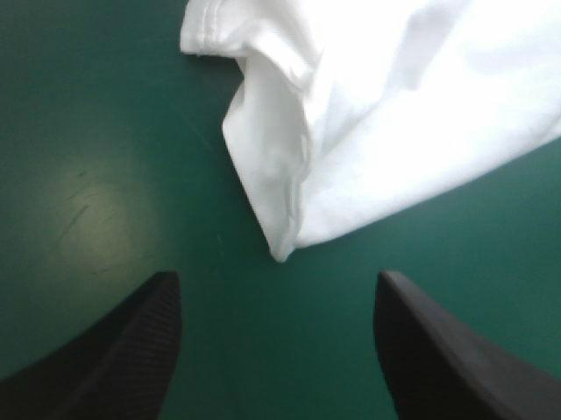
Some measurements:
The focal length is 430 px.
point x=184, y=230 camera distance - 18.2cm
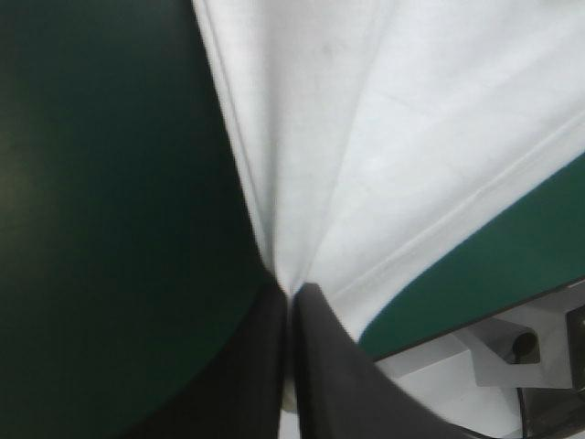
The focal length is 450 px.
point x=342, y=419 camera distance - 6.2cm
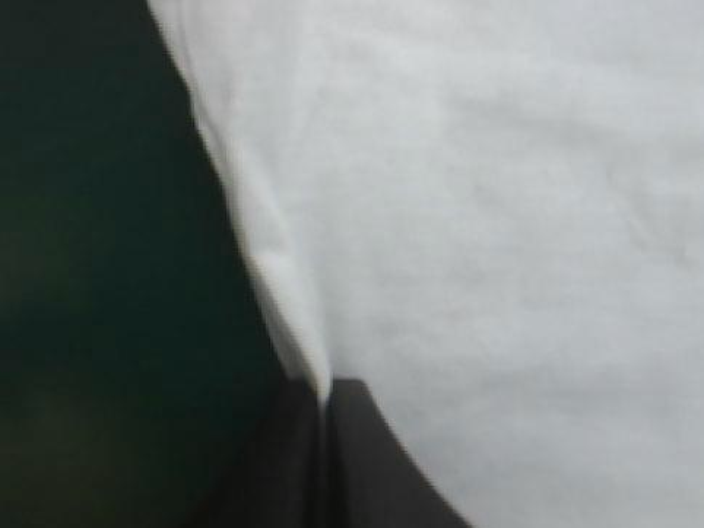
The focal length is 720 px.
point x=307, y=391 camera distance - 11.0cm
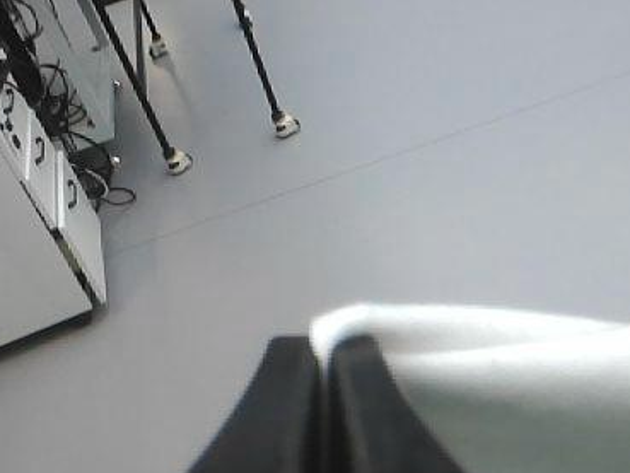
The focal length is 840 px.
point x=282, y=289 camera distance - 205.0cm
